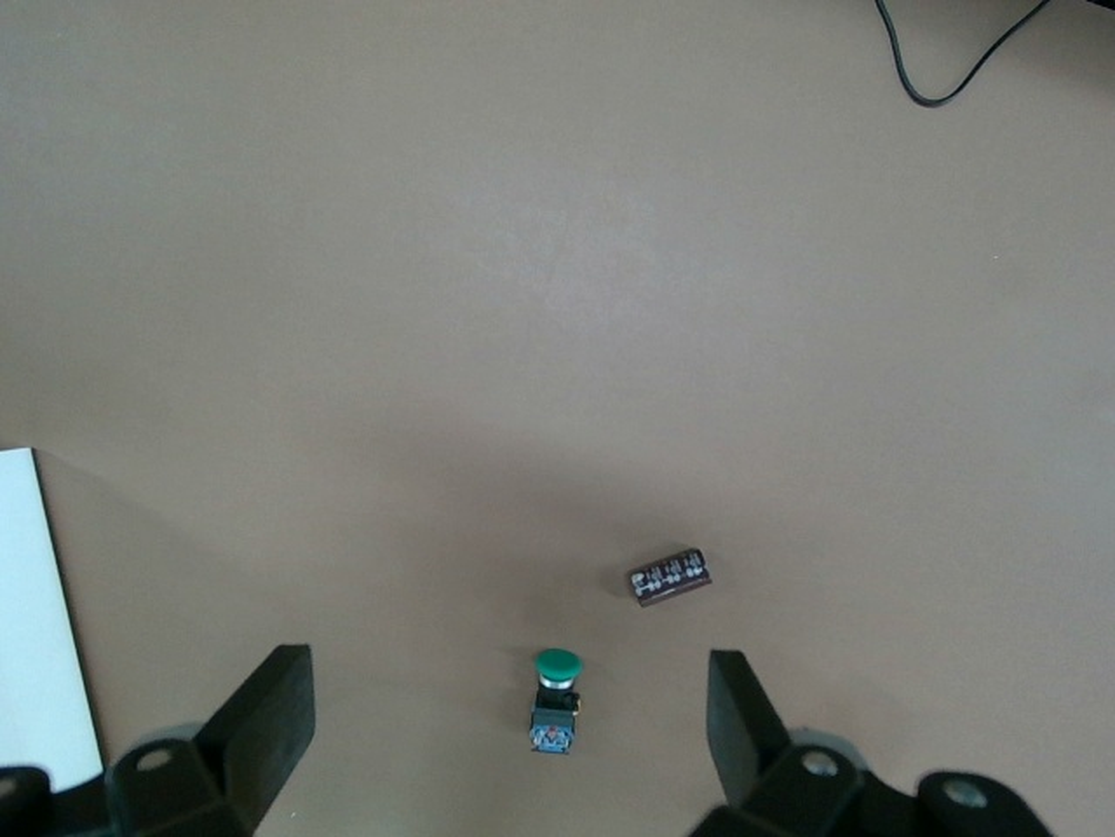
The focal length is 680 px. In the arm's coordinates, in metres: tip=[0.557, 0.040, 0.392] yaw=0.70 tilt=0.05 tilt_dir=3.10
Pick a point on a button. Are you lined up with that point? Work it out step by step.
Button: at (553, 705)
Spot straight below the gripper: (562, 454)
Offset right in the picture ≈ -0.010 m
Offset up in the picture ≈ -0.206 m
Picture right, in the arm's axes = (cos(yaw), sin(yaw)) = (cos(0.70), sin(0.70)) = (0.765, 0.644)
Picture up, in the arm's axes = (-sin(yaw), cos(yaw)) = (-0.644, 0.765)
Move = offset right * picture right + offset up * picture up = -0.010 * (0.765, 0.644) + (-0.206) * (-0.644, 0.765) = (0.125, -0.164) m
Goal = tip + move = (0.557, 0.040) + (0.125, -0.164) = (0.682, -0.124) m
Length of the move = sqrt(0.125^2 + (-0.164)^2) = 0.206 m
Lined up (within 0.02 m)? 0.206 >= 0.02, so no
